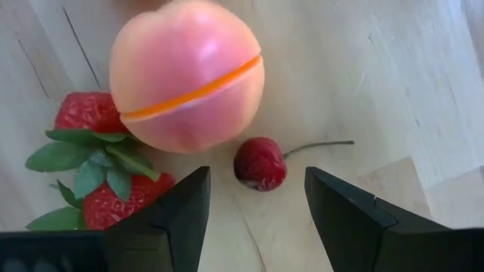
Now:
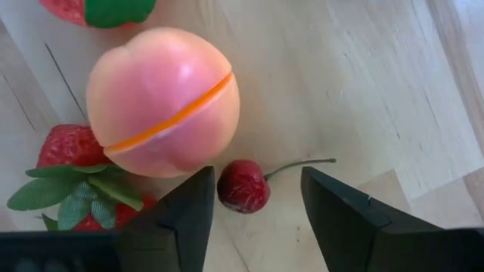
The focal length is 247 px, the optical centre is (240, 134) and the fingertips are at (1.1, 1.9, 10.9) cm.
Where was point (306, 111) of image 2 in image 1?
[327, 93]
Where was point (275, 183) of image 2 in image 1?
[291, 163]
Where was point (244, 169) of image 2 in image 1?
[262, 147]
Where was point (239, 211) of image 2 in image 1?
[255, 189]
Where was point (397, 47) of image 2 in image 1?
[423, 32]
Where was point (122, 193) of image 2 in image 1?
[140, 163]
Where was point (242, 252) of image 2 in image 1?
[253, 232]
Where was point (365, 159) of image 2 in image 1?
[383, 143]
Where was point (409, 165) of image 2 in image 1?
[426, 152]
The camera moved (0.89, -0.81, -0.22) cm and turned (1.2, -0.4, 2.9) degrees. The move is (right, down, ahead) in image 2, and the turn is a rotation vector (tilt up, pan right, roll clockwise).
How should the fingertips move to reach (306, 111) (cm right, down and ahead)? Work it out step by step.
Match in image 1: (327, 93)
Lens distortion: small
With the camera's turn undone = (327, 93) rotated by (-1.2, 0.4, -2.9) degrees = (327, 94)
Shift in x = 327 - 306 = 21 px
Pixels from centre = 327 - 240 = 87 px
Depth = (focal length · move right - pixels from centre · move ahead) / shift = (247 · 0.89 - 87 · (-0.22)) / 21 = (219.83 - (-19.14)) / 21 = 238.97 / 21 = 11.4 cm
Right of the camera = (x - centre x) · depth / focal length = (306 - 240) · 11.4 / 247 = 3.0 cm
Down from the camera = (y - centre y) · depth / focal length = (111 - 134) · 11.4 / 247 = -1.1 cm
Offset = (right, down, depth) - fingertips = (3.0, -1.1, 11.4) - (1.1, 1.9, 10.9) = (1.9, -3.0, 0.5) cm
Between the fingers? no
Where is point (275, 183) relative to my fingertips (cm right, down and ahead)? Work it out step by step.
Match in image 1: (291, 163)
Lens distortion: small
With the camera's turn undone = (291, 163) rotated by (-1.2, 0.4, -2.9) degrees = (294, 166)
Shift in x = 294 - 275 = 19 px
Pixels from centre = 294 - 240 = 54 px
Depth = (focal length · move right - pixels from centre · move ahead) / shift = (247 · 0.89 - 54 · (-0.22)) / 19 = (219.83 - (-11.88)) / 19 = 231.71 / 19 = 12.2 cm
Right of the camera = (x - centre x) · depth / focal length = (275 - 240) · 12.2 / 247 = 1.7 cm
Down from the camera = (y - centre y) · depth / focal length = (183 - 134) · 12.2 / 247 = 2.4 cm
Offset = (right, down, depth) - fingertips = (1.7, 2.4, 12.2) - (1.1, 1.9, 10.9) = (0.6, 0.5, 1.3) cm
Between the fingers? maybe
